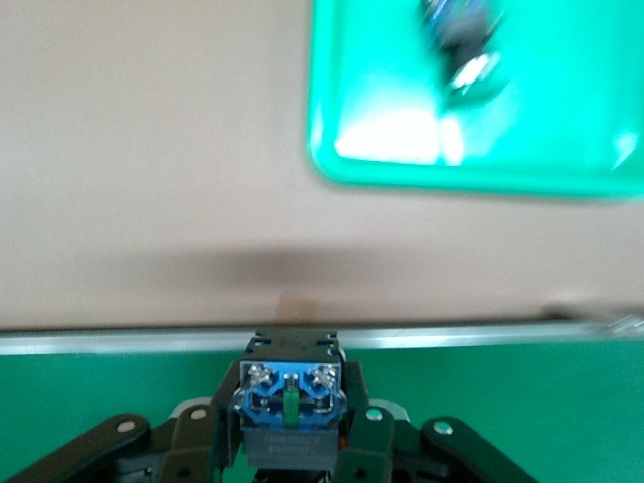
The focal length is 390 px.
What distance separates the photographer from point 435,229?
28.5 centimetres

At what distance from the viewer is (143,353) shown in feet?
0.73

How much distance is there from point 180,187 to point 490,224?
228 millimetres

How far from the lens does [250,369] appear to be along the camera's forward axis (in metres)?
0.13

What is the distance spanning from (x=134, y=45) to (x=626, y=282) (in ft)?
1.30

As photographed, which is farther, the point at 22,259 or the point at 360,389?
the point at 22,259

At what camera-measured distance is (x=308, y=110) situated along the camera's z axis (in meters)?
0.26

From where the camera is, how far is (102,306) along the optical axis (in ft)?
0.96

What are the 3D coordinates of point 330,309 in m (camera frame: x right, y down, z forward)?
(0.004, 0.050, 0.292)

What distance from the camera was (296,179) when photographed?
11.07 inches

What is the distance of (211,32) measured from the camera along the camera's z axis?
10.66 inches

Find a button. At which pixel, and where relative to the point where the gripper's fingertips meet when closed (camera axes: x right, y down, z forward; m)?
[290,415], offset (0.000, -0.004, -0.039)

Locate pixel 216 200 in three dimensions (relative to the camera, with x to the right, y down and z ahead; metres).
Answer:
(-0.079, -0.031, 0.284)

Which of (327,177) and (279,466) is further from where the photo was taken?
(327,177)

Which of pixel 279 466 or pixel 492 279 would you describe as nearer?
pixel 279 466

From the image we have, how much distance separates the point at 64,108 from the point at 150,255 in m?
0.12

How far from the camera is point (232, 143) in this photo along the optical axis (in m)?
0.28

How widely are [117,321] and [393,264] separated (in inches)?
8.40
